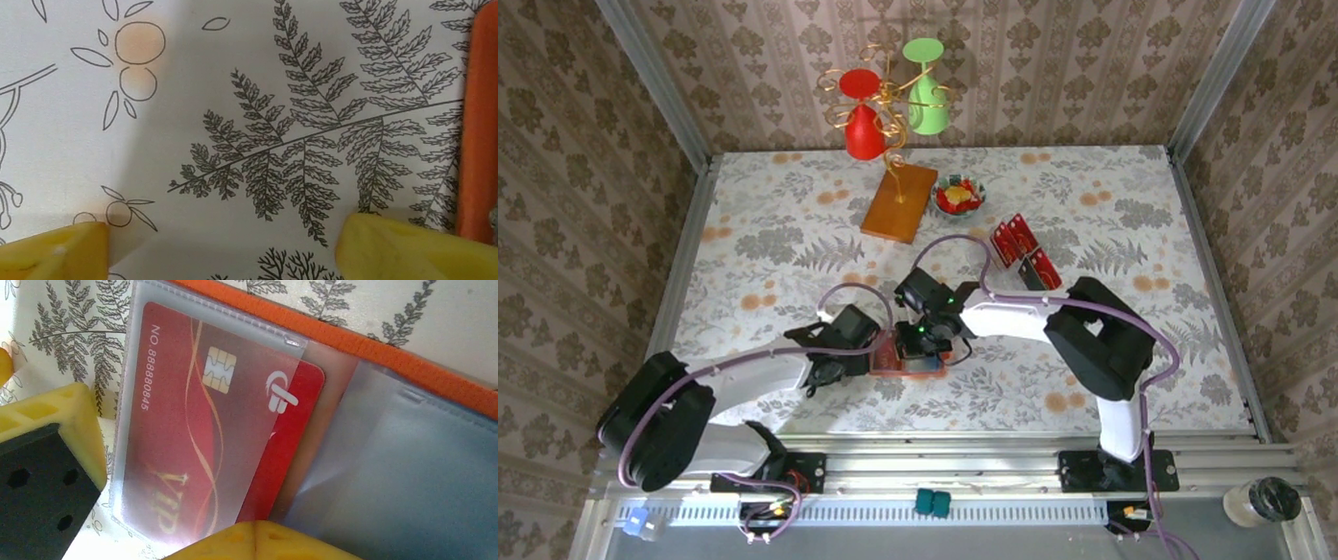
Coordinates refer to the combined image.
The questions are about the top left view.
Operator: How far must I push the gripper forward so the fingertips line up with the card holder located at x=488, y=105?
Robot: 0.007 m
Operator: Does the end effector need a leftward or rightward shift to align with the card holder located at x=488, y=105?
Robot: right
